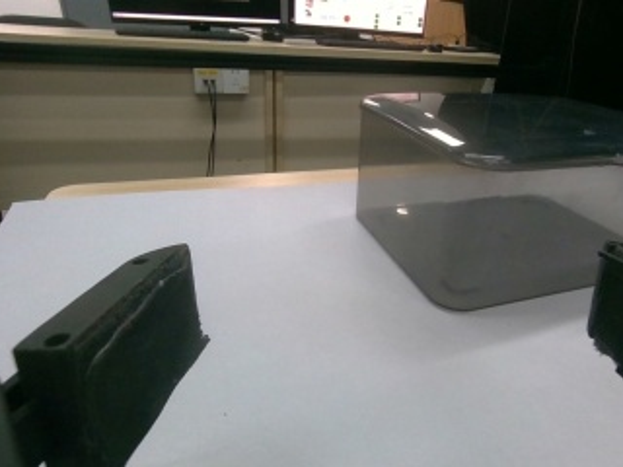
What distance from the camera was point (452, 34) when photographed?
76.73 inches

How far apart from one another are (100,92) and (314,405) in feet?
4.55

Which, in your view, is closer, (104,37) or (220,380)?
(220,380)

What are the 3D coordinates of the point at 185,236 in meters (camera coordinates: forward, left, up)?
(0.338, 0.096, -0.002)

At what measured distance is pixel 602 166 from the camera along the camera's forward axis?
0.23 metres

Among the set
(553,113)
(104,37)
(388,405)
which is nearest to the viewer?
(388,405)

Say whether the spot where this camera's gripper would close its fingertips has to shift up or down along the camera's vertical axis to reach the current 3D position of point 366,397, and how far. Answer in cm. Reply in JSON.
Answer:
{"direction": "down", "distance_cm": 7.1}

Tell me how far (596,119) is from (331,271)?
22.8cm

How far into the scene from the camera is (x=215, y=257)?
310mm

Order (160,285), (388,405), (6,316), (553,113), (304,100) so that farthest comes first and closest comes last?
(304,100) → (553,113) → (6,316) → (388,405) → (160,285)

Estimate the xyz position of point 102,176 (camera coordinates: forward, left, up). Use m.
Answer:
(1.434, 0.673, 0.186)

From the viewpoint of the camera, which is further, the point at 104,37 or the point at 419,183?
the point at 104,37

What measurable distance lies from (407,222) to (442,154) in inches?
2.47

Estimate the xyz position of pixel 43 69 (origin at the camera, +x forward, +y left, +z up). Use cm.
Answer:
(125.9, 74.9, 46.3)

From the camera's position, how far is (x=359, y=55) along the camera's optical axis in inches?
45.28

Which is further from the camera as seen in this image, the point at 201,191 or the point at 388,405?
the point at 201,191

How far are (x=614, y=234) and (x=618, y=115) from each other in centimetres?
11.8

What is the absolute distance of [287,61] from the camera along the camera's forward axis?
1106 millimetres

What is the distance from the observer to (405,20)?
1783 mm

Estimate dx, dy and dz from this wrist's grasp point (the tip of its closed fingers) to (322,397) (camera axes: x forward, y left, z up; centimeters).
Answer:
(8.8, 1.5, -7.0)

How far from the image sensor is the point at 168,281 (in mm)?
83

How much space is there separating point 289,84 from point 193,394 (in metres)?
1.43

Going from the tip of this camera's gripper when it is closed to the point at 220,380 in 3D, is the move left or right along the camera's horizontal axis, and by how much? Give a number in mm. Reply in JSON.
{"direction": "left", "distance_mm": 64}

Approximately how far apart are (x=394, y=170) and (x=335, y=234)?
0.261 feet

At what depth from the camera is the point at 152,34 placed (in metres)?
1.43

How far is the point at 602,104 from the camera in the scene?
1275 millimetres

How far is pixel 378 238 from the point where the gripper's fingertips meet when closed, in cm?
22.3
